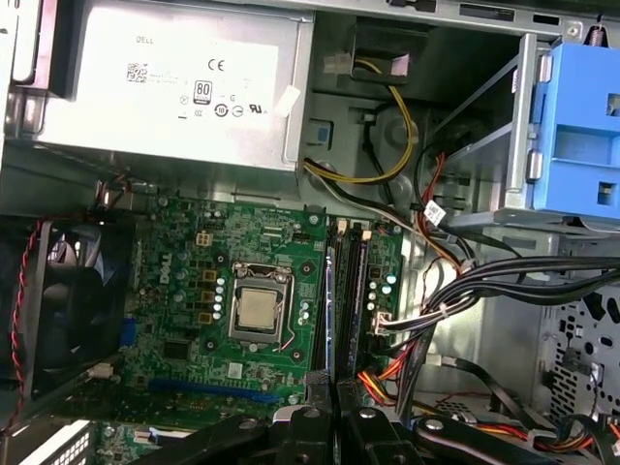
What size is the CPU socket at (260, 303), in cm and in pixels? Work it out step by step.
Actual size ≈ 6.7 cm
Opposite edges: (257, 343), (264, 265)
Size in pixels = sqrt((264 - 257)^2 + (343 - 265)^2) = 78 px
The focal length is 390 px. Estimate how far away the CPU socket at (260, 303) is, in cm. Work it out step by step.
Depth = focal length * actual size / size in pixels = 390 * 6.7 / 78 = 33.5 cm
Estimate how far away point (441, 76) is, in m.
0.263
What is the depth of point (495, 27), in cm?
18.4
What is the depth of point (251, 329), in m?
0.326
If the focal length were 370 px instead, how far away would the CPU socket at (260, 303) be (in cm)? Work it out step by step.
Depth = focal length * actual size / size in pixels = 370 * 6.7 / 78 = 31.8 cm
